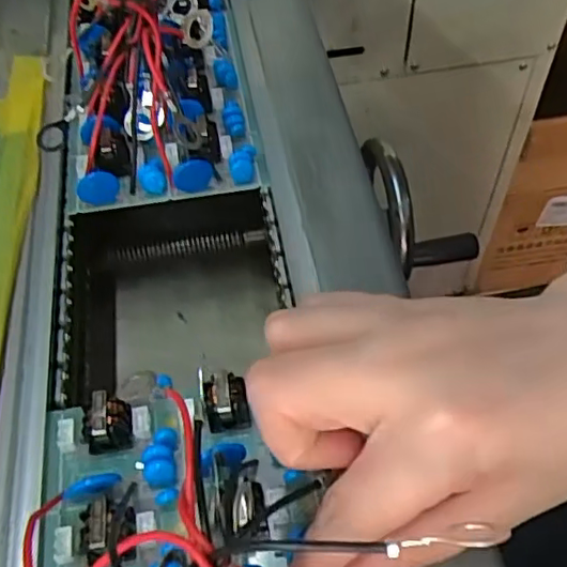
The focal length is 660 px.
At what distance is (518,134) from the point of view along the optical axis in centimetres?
85.2

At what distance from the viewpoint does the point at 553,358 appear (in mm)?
184

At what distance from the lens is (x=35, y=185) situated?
31.6 cm

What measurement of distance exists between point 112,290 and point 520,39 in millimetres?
536

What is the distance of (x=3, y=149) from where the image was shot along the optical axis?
32.8cm

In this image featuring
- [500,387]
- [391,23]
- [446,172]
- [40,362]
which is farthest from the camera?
[446,172]

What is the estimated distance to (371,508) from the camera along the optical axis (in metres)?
0.173

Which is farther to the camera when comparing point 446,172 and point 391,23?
point 446,172

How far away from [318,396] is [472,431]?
39 mm

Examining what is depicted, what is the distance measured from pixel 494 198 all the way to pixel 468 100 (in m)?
0.227

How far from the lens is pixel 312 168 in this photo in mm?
316

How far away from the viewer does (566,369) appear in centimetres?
18.3

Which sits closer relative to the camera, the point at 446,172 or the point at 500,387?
the point at 500,387

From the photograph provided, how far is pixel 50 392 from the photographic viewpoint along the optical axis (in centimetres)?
26.3

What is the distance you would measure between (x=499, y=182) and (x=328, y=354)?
821 mm

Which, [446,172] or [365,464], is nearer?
[365,464]

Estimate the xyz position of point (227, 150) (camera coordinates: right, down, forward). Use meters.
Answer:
(-0.029, -0.069, 0.338)

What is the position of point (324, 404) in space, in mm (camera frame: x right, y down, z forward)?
(11, 32, 174)

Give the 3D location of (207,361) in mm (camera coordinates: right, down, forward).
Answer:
(-45, 46, 387)

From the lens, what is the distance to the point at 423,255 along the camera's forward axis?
0.437 metres

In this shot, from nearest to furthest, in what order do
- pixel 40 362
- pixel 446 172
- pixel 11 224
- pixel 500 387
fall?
1. pixel 500 387
2. pixel 40 362
3. pixel 11 224
4. pixel 446 172

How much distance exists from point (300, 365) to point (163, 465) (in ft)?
0.278

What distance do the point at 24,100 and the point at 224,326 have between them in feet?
0.557
